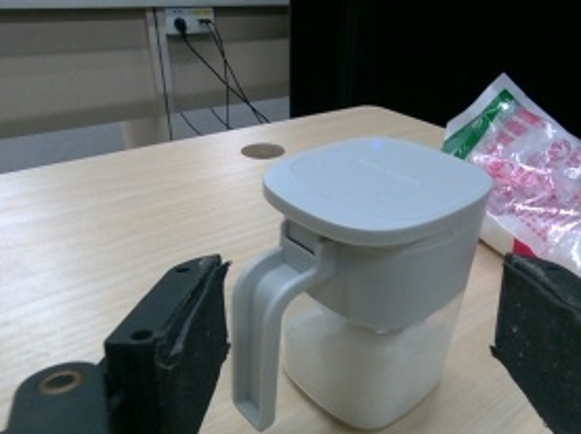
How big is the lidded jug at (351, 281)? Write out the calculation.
Real size ≈ 13.0 cm
Endpoints: (319, 407), (388, 139)
Apparent size = √((388 - 319)² + (407 - 139)²) = 277 px
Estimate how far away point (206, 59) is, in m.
1.554
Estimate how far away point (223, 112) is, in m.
1.702
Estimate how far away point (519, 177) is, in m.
0.337
